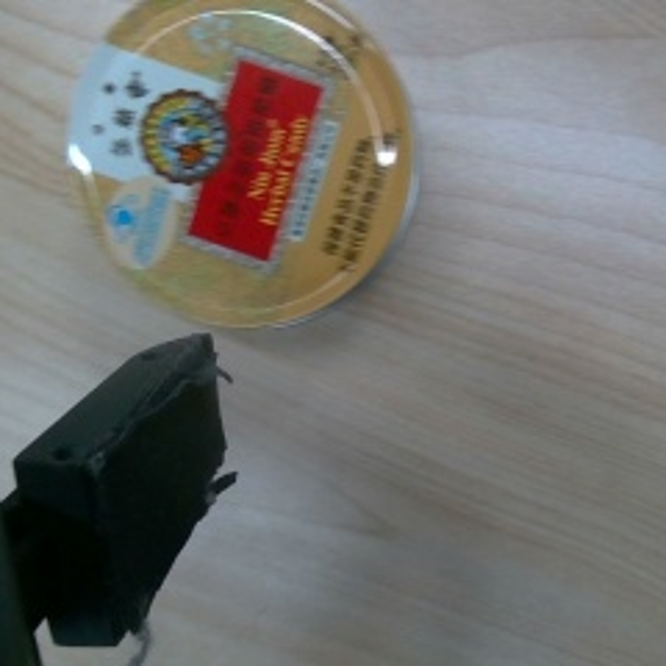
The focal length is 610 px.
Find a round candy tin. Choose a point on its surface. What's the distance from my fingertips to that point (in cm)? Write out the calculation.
Where the fingertips would meet: pixel (457, 367), depth ≈ 11.2 cm
Round candy tin: pixel (240, 140), depth ≈ 12.0 cm
Ahead = object depth − fingertip depth = 12.0 − 11.2 = 0.8 cm
Right of the fingertips ≈ -4.3 cm
Down from the fingertips ≈ -4.5 cm
Total distance = √(ahead² + right² + down²) = √(0.8² + (-4.3)² + (-4.5)²) = 6.3 cm
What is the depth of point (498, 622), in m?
0.157
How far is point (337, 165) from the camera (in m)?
0.120
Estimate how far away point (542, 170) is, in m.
0.143
